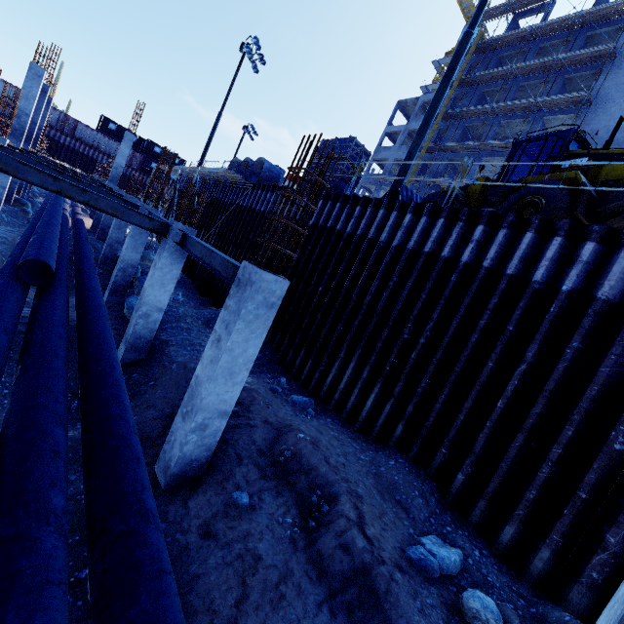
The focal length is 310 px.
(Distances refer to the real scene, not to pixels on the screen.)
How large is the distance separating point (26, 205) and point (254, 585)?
30549mm

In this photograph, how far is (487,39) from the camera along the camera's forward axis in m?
34.2

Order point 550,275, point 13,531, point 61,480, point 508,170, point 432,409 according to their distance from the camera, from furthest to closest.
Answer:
1. point 508,170
2. point 432,409
3. point 550,275
4. point 61,480
5. point 13,531

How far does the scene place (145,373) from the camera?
856 centimetres

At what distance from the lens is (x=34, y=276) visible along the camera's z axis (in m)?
8.09

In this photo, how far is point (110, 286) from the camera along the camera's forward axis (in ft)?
41.0

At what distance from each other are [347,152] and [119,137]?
5067cm

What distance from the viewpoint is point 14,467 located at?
327 centimetres

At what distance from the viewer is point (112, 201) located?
7.64 m

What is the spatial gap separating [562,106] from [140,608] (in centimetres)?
4135

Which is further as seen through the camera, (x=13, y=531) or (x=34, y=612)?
(x=13, y=531)

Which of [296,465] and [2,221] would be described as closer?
[296,465]

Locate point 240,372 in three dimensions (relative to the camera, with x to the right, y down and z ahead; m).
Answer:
(-1.19, 1.01, 5.16)

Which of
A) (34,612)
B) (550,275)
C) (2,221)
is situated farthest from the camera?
(2,221)

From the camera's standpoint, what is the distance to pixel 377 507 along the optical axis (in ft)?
17.6

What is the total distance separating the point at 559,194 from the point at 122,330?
44.1 ft

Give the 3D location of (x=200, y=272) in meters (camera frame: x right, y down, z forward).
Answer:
(-6.38, -2.26, 17.84)

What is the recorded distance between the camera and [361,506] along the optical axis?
5.20 metres

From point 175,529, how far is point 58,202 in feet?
68.9

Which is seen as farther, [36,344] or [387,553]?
[36,344]

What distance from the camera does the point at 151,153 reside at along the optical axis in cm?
4844

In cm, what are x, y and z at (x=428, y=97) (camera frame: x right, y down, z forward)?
(1509, -2784, 4041)

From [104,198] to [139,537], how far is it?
24.4 feet
